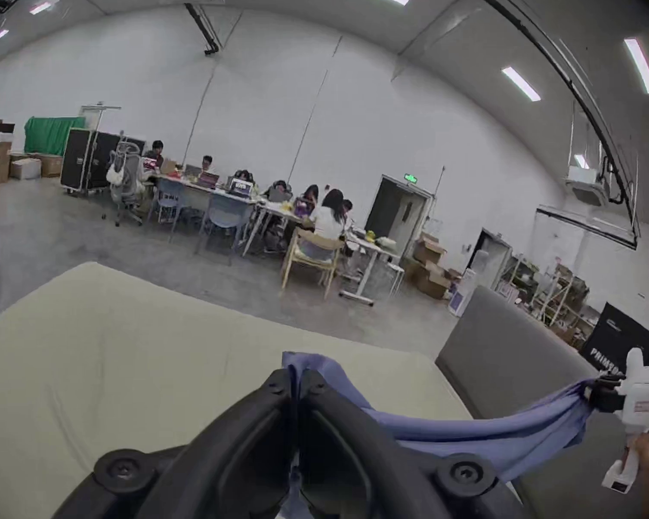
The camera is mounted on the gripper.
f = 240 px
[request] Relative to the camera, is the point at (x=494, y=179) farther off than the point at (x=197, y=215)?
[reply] Yes
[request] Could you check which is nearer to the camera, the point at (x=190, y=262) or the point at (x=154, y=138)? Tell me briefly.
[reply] Pretty sure it's the point at (x=190, y=262).
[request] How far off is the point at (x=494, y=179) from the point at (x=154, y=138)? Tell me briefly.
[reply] Around 9.38m.
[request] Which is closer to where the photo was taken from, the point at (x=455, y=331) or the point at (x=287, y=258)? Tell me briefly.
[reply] That would be the point at (x=455, y=331).
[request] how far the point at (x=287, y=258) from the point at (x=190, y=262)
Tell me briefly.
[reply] Somewhere around 1.14m.
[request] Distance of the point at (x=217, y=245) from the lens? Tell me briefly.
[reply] It's roughly 3.27m from the lens.
